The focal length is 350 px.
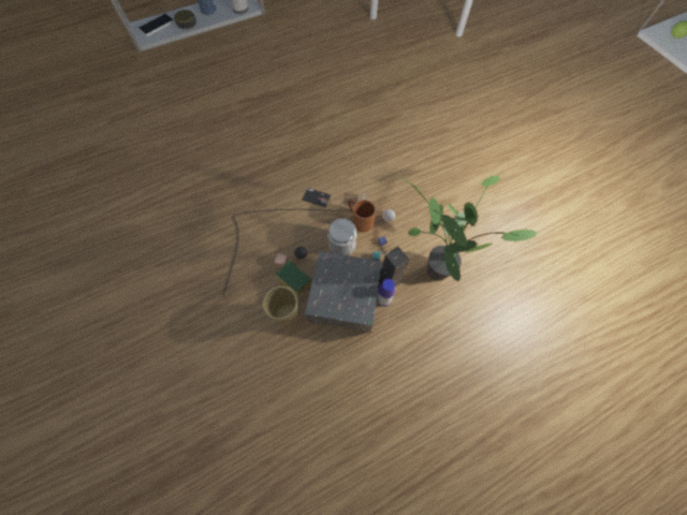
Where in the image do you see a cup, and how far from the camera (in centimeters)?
(281, 305), 99.8 centimeters

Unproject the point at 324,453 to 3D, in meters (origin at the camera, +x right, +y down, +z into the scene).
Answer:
(-0.046, 0.476, 0.853)

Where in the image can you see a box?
(344,291)

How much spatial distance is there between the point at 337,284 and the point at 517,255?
569 millimetres

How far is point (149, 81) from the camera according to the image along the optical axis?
54.37 inches

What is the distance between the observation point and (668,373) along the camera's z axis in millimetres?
932

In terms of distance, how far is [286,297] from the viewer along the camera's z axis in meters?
0.963

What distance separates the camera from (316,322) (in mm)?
977

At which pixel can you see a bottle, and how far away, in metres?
[385,293], 0.914 metres

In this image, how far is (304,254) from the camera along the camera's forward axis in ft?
3.408

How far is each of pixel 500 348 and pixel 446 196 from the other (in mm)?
500

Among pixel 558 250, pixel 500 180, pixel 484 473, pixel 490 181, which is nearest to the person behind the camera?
pixel 484 473

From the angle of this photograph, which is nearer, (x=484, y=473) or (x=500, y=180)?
(x=484, y=473)

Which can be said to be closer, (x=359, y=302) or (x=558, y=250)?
(x=359, y=302)

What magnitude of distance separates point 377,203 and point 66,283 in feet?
3.171

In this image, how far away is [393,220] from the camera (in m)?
1.124

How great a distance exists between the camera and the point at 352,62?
1.429 meters

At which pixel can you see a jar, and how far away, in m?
[341, 236], 0.986 m

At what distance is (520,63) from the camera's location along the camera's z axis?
1.429 metres

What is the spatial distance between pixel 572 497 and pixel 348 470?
0.525m

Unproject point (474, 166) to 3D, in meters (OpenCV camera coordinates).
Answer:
(0.454, -0.313, 1.213)
